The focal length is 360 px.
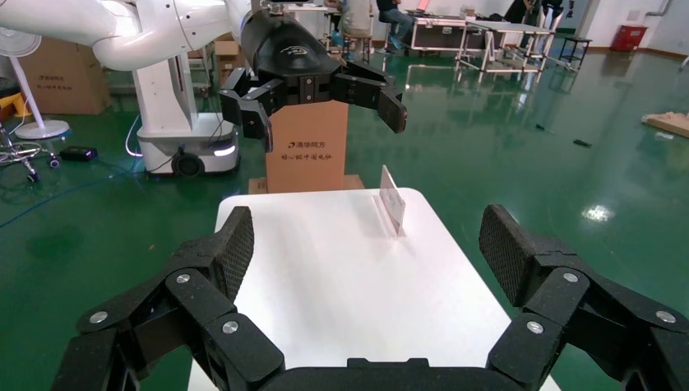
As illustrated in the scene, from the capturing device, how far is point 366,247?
2.609ft

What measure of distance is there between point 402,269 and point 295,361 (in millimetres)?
284

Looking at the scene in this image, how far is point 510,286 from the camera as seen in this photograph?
0.122 meters

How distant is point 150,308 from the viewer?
95 mm

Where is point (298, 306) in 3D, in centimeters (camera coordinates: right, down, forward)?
(-8.4, 20.6, 66.2)

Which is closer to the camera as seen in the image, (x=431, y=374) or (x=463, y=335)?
(x=431, y=374)

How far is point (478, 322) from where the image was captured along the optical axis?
0.630m

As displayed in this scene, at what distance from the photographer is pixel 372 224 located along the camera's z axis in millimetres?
867

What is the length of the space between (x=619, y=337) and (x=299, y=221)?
0.809 meters

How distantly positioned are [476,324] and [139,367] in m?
0.633

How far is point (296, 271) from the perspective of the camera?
739 millimetres

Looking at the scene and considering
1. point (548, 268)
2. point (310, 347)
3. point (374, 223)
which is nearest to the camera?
point (548, 268)

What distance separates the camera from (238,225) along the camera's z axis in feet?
0.433

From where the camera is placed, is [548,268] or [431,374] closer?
[431,374]

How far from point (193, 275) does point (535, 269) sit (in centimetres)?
10.2

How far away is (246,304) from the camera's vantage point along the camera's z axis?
2.192 feet

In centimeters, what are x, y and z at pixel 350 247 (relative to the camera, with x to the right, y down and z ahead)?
(1.4, 11.5, 79.5)

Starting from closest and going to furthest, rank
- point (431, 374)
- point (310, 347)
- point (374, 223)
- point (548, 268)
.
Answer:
point (431, 374) < point (548, 268) < point (310, 347) < point (374, 223)

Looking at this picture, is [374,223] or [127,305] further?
[374,223]

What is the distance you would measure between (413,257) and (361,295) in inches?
6.10

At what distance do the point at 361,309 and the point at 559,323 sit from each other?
0.603m

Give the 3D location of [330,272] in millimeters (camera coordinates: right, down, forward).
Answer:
(-28, 157, 735)

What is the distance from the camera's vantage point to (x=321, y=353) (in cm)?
58.3
